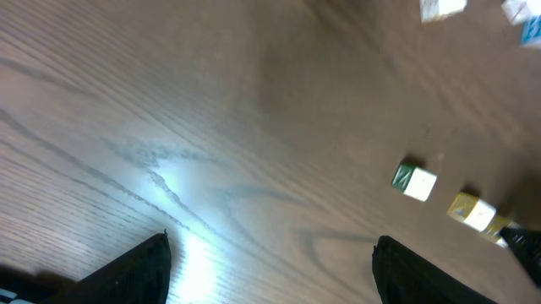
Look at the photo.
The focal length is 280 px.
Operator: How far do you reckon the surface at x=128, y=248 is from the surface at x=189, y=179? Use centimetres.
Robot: ~10.3 cm
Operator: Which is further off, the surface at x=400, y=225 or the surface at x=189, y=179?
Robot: the surface at x=400, y=225
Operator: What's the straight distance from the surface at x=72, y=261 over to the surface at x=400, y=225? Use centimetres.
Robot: ~37.9 cm
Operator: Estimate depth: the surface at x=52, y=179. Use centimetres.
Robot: ~27.5 cm
